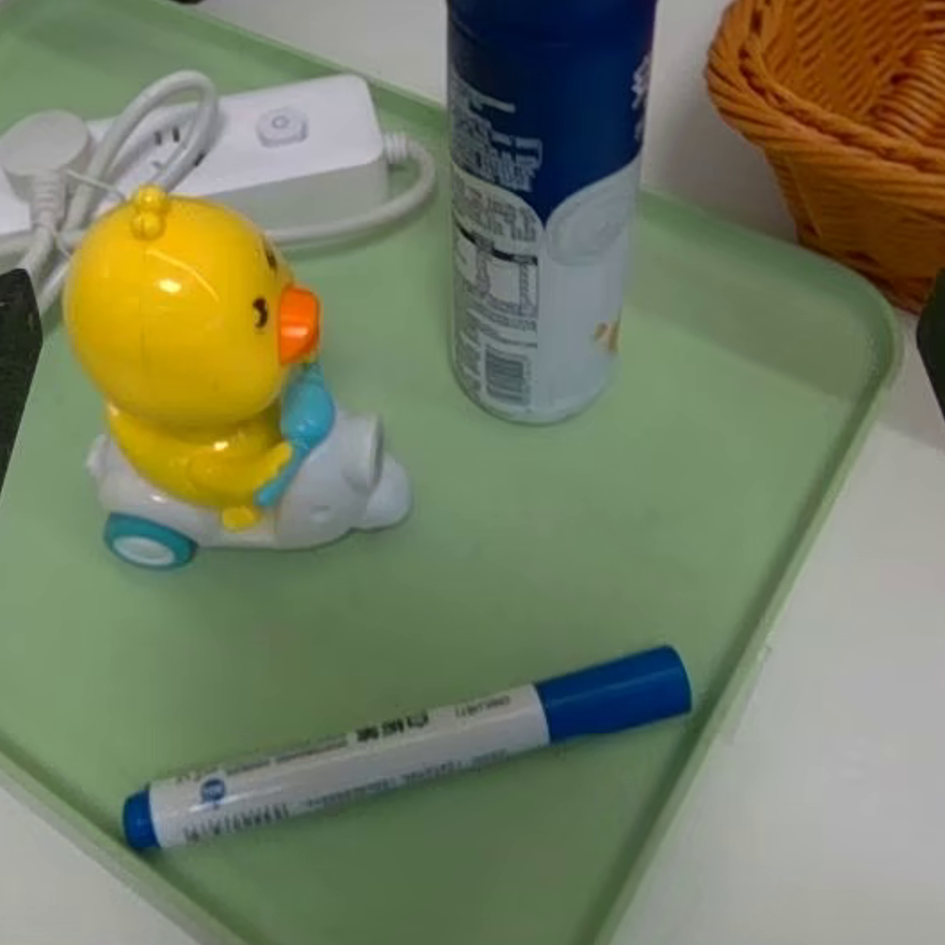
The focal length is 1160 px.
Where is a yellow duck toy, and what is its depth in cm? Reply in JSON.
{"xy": [189, 306], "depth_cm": 25.4}
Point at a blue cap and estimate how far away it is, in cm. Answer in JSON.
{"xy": [623, 693], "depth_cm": 28.9}
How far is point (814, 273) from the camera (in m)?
0.373
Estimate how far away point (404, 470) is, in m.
0.334
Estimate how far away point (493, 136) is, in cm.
26.4
